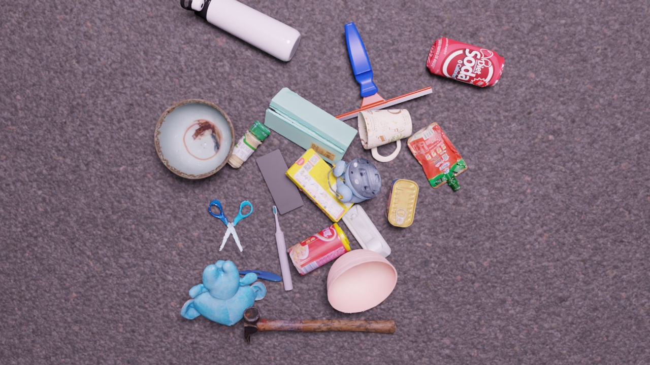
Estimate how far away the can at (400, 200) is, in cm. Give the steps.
Endpoints: (406, 179), (397, 227)
Actual size ~ 10.4 cm
Apparent size = sqrt((406 - 397)**2 + (227 - 179)**2) = 49 px
Focal length ~ 470 px
Distance from the camera = focal length * actual size / apparent size = 470 * 10.4 / 49 = 99.8 cm
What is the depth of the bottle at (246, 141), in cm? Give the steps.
Endpoints: (264, 125), (229, 165)
Actual size ~ 11.3 cm
Apparent size = sqrt((264 - 229)**2 + (165 - 125)**2) = 53 px
Distance from the camera = focal length * actual size / apparent size = 470 * 11.3 / 53 = 100.2 cm
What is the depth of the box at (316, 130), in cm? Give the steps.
Endpoints: (269, 101), (347, 149)
Actual size ~ 19.2 cm
Apparent size = sqrt((347 - 269)**2 + (149 - 101)**2) = 92 px
Distance from the camera = focal length * actual size / apparent size = 470 * 19.2 / 92 = 98.1 cm
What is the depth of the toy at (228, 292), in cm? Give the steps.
Endpoints: (223, 260), (190, 319)
Actual size ~ 14.2 cm
Apparent size = sqrt((223 - 190)**2 + (319 - 260)**2) = 68 px
Distance from the camera = focal length * actual size / apparent size = 470 * 14.2 / 68 = 98.1 cm
